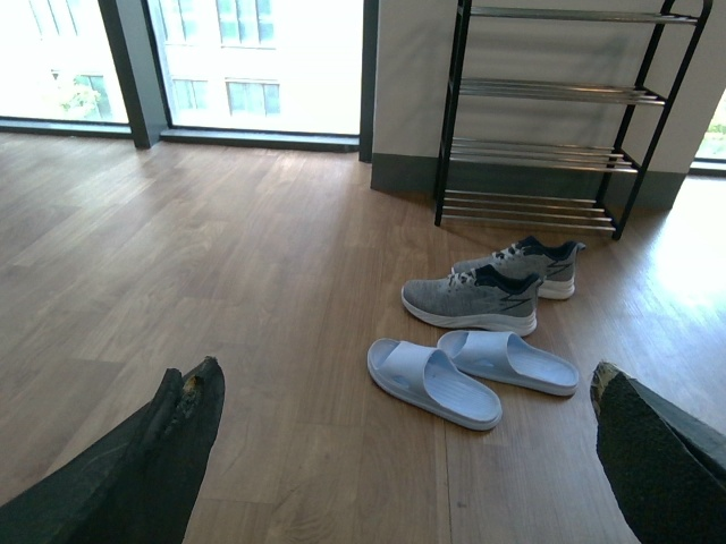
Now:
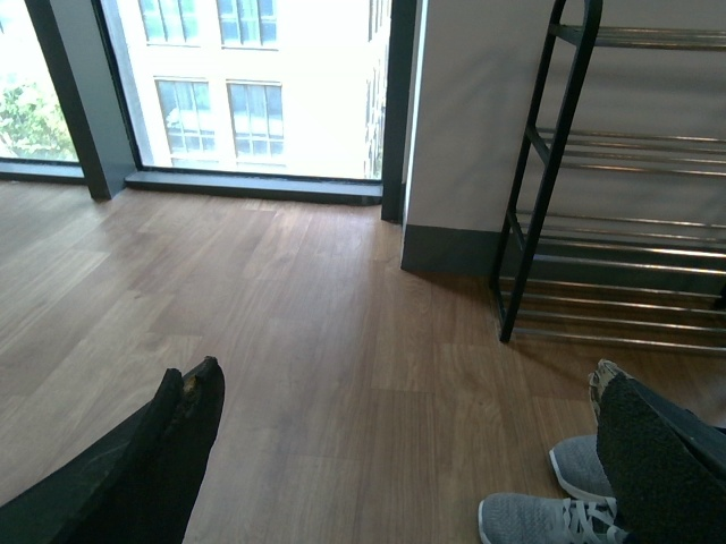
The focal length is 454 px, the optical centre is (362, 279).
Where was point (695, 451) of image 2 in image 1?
on the gripper
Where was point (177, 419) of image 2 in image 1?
on the gripper
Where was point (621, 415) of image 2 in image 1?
on the gripper
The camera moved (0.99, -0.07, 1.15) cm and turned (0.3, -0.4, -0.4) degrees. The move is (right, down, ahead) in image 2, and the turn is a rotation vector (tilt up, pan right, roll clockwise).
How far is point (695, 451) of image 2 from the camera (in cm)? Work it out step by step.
In image 1: it moves with the camera, so can't triangulate
Estimated depth: about 7.1 cm
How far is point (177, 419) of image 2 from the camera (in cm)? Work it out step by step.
In image 1: it moves with the camera, so can't triangulate
Estimated depth: about 7.8 cm
